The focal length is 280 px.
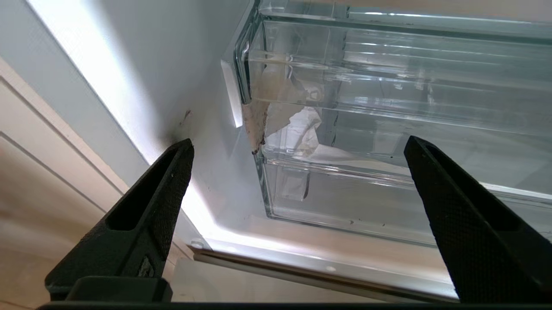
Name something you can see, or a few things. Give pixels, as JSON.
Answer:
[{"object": "fridge drawer", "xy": [345, 203]}]

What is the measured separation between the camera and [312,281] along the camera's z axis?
8.97 inches
